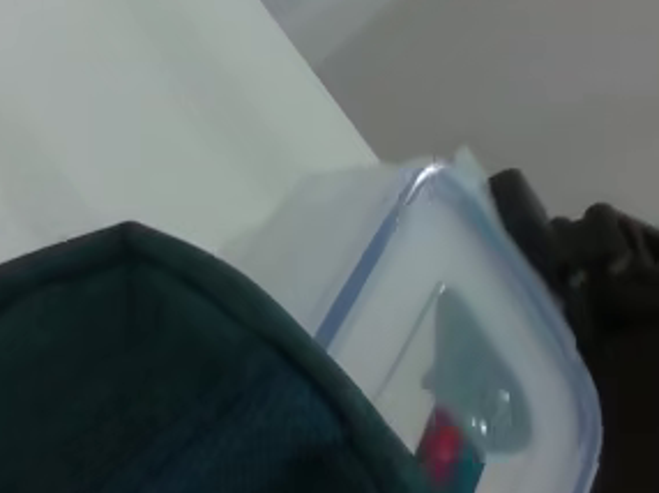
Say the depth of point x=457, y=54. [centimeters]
158.8 cm
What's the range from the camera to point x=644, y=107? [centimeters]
155.4 cm
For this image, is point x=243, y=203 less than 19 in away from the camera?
No
